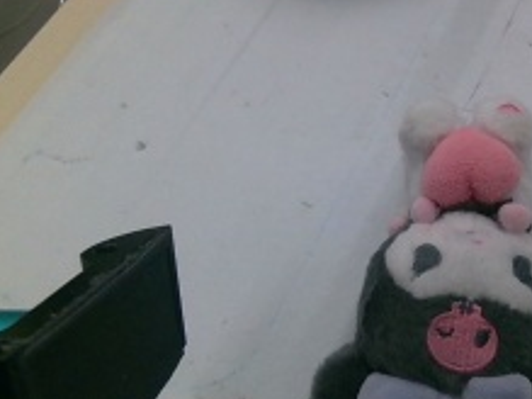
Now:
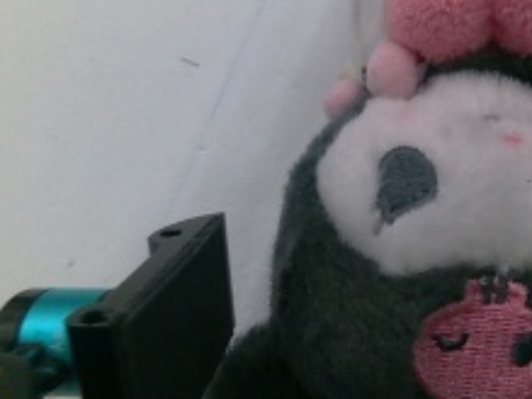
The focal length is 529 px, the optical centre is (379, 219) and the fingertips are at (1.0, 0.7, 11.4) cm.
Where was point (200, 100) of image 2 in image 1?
[311, 227]
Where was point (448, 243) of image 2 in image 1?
[444, 284]
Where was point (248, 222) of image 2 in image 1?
[337, 300]
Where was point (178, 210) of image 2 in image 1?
[294, 291]
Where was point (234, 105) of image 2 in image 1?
[331, 230]
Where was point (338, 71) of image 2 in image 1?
[396, 211]
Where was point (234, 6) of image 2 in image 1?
[334, 173]
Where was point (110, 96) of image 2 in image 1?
[257, 223]
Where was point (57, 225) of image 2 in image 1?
[218, 298]
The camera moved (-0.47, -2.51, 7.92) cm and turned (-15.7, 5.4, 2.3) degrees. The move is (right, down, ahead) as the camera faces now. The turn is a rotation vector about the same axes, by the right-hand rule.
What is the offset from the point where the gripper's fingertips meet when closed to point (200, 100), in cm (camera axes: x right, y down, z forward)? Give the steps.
Same point in image 1: (311, 227)
Lens distortion: small
Corrected for the turn = (311, 227) rotated by (15.7, -5.4, -2.3) degrees = (253, 82)
Disparity in x = 253 - 200 = 53 px
Pixels from centre = 253 - 379 = -126 px
Depth = (focal length × move right - pixels from centre × move ahead) / disparity = (529 × (-0.47) - (-126) × 7.92) / 53 = (-248.63 - (-997.92)) / 53 = 749.29 / 53 = 14.1 cm
Right of the camera = (x - centre x) × depth / focal length = (200 - 379) × 14.1 / 529 = -4.8 cm
Down from the camera = (y - centre y) × depth / focal length = (100 - 219) × 14.1 / 529 = -3.2 cm
From the fingertips = (right, down, depth) - fingertips = (-4.8, -3.2, 14.1) - (1.0, 0.7, 11.4) = (-5.8, -3.9, 2.7) cm
Between the fingers? no
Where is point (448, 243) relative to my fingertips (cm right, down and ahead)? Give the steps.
Same point in image 1: (444, 284)
Lens distortion: small
Corrected for the turn = (444, 284) rotated by (15.7, -5.4, -2.3) degrees = (393, 136)
Disparity in y = 136 - 243 = -107 px
Pixels from centre = 136 - 219 = -83 px
Depth = (focal length × move down - pixels from centre × move ahead) / disparity = (529 × (-2.51) - (-83) × 7.92) / (-107) = (-1327.79 - (-657.36)) / (-107) = -670.43 / (-107) = 6.3 cm
Right of the camera = (x - centre x) × depth / focal length = (448 - 379) × 6.3 / 529 = 0.8 cm
Down from the camera = (y - centre y) × depth / focal length = (243 - 219) × 6.3 / 529 = 0.3 cm
From the fingertips = (right, down, depth) - fingertips = (0.8, 0.3, 6.3) - (1.0, 0.7, 11.4) = (-0.2, -0.4, -5.1) cm
Between the fingers? no
